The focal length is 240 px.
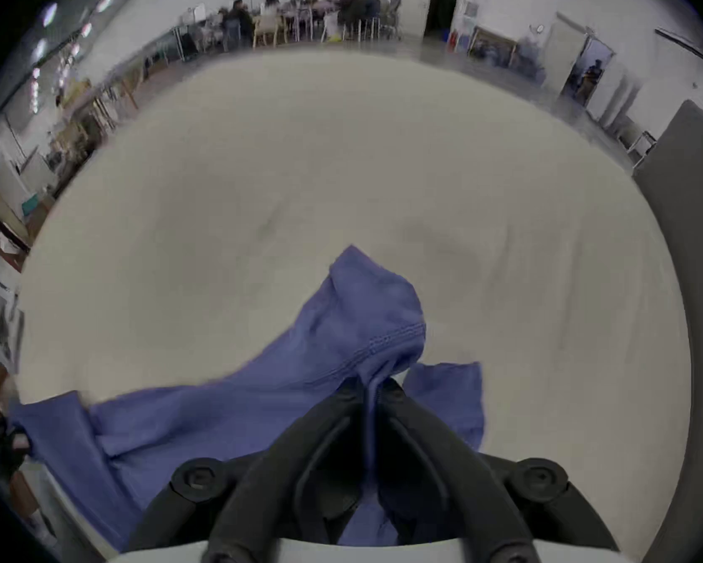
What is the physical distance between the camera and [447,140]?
1.418 ft

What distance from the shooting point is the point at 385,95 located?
1.482 ft

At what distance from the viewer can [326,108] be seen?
45.0 centimetres

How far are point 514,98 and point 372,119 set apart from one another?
508 millimetres

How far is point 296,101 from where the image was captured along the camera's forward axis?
454mm

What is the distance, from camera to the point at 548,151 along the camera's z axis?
1.387ft

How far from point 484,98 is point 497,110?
50mm

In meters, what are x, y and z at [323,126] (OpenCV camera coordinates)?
(-0.066, -0.339, 0.450)

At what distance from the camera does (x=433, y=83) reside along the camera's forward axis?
1.522 feet

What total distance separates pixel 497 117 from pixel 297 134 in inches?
19.91

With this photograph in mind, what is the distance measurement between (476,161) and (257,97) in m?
0.55

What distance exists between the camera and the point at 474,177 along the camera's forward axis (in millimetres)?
418

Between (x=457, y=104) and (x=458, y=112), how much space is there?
0.04 m

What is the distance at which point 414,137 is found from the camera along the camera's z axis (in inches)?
17.23

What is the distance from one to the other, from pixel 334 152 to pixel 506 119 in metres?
0.47

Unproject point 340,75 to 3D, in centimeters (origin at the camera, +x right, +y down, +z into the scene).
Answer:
(-4.0, -52.7, 46.1)

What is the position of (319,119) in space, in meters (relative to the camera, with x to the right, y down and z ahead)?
(-0.078, -0.361, 0.451)

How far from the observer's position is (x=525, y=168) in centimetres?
41.2
